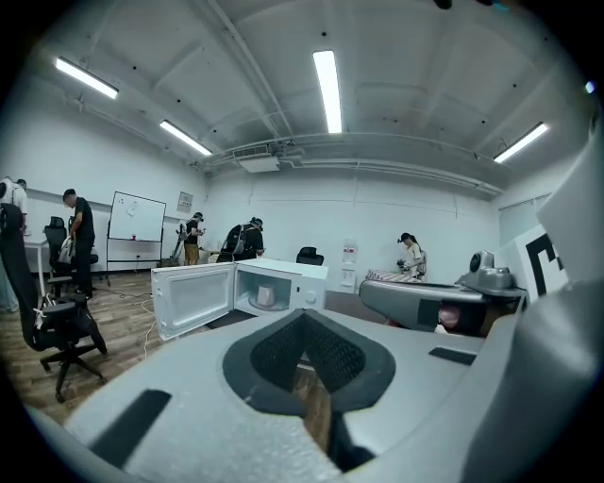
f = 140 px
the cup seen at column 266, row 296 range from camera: 2 ft
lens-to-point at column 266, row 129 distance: 8 ft
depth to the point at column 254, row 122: 8 ft
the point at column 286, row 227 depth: 10 ft
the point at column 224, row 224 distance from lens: 12 ft
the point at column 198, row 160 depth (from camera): 10 ft
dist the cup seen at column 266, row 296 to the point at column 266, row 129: 11 ft
